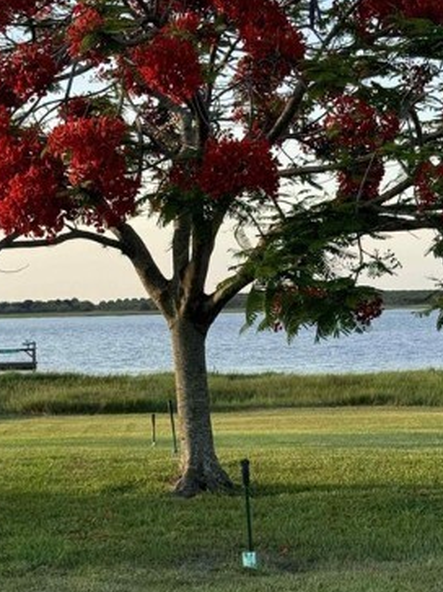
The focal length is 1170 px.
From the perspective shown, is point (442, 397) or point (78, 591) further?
point (442, 397)

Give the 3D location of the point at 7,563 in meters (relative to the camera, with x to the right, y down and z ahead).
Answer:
(-1.78, 2.22, 9.64)

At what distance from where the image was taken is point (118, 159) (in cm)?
934

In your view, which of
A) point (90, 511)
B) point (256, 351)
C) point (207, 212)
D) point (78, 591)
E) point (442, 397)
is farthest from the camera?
point (256, 351)

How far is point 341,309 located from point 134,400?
65.9ft

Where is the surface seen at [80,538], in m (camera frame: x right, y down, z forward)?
(-1.30, 2.24, 10.75)

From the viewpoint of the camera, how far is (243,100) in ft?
39.4

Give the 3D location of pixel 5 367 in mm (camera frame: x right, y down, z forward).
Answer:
(-8754, 2904, 47139)

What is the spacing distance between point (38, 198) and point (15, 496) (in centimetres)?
519

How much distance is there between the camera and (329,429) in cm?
2237

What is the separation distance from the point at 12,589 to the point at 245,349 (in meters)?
66.1

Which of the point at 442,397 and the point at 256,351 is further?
the point at 256,351

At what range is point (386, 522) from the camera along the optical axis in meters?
11.5

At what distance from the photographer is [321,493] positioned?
43.5 ft

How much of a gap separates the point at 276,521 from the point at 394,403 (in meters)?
18.6

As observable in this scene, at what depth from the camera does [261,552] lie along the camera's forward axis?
394 inches

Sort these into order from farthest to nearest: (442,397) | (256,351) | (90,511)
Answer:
1. (256,351)
2. (442,397)
3. (90,511)

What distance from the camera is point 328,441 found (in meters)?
19.5

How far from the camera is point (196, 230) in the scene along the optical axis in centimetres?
1213

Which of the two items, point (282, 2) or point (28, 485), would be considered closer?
point (282, 2)

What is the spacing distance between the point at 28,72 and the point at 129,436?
37.9 ft

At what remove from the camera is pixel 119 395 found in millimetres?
30126

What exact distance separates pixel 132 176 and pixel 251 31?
1.73m
